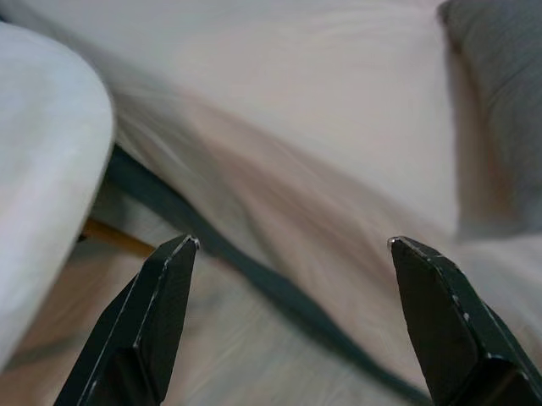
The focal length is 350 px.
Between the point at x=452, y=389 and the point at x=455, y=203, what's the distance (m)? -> 0.219m
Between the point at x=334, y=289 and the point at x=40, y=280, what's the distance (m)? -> 0.275m
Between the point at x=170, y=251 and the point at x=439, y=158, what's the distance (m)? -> 0.253m
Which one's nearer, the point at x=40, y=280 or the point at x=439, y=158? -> The point at x=40, y=280
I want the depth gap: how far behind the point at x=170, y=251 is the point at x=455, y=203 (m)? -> 0.172m
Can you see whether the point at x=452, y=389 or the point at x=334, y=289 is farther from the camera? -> The point at x=334, y=289
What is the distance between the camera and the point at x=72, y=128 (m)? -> 0.279m
